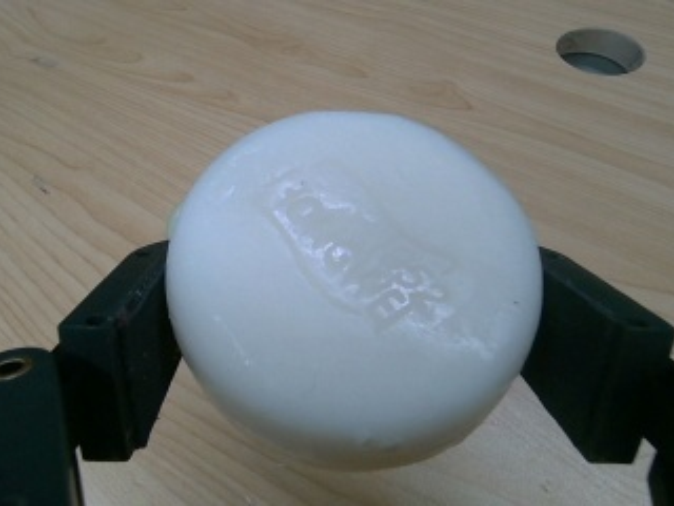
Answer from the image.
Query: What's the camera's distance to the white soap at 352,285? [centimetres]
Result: About 6.9 centimetres from the camera.
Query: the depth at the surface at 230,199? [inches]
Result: Around 3.0 inches.
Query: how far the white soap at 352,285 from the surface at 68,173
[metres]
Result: About 0.241 metres.
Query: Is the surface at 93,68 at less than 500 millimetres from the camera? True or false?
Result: true
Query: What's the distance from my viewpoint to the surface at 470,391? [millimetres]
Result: Maybe 67 millimetres.
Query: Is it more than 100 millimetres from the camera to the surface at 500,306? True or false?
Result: false
